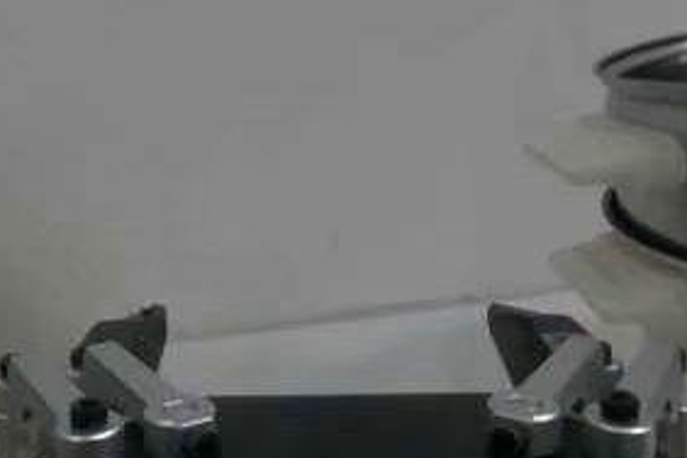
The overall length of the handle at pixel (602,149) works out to 6.2 centimetres.
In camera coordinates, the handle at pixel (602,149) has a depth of 33.8 centimetres.
